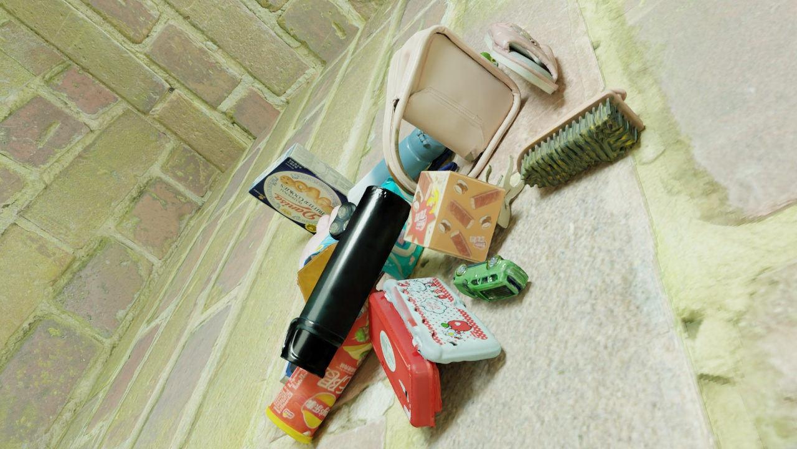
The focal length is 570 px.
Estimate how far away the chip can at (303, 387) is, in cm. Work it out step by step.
Opposite edges: (367, 303), (277, 427)
Actual size across the view ≈ 20.3 cm
Apparent size = √((367 - 277)² + (427 - 303)²) = 153 px
Depth = focal length · actual size / apparent size = 570 · 20.3 / 153 = 75.6 cm
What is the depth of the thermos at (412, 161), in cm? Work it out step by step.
Opposite edges: (356, 204), (429, 136)
Actual size across the view ≈ 17.5 cm
Apparent size = √((429 - 356)² + (204 - 136)²) = 100 px
Depth = focal length · actual size / apparent size = 570 · 17.5 / 100 = 99.8 cm
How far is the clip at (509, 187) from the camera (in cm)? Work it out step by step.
Opposite edges: (487, 165), (507, 227)
Actual size across the view ≈ 8.1 cm
Apparent size = √((507 - 487)² + (227 - 165)²) = 65 px
Depth = focal length · actual size / apparent size = 570 · 8.1 / 65 = 71.0 cm
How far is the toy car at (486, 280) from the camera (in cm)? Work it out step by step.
Opposite edges: (457, 288), (523, 270)
Actual size across the view ≈ 7.4 cm
Apparent size = √((523 - 457)² + (288 - 270)²) = 68 px
Depth = focal length · actual size / apparent size = 570 · 7.4 / 68 = 62.0 cm
